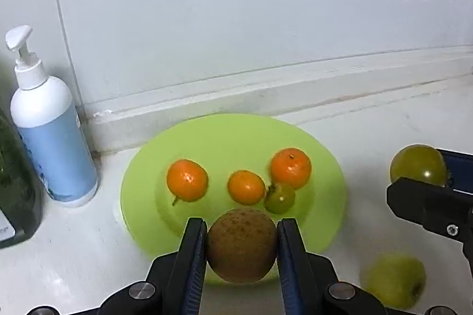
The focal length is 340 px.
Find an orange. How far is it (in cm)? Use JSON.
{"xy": [289, 167], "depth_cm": 32.3}
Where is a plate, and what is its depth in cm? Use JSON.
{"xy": [224, 144], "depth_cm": 38.6}
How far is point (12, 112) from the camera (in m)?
0.242
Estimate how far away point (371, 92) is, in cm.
49.7
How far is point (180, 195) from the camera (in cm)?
31.0
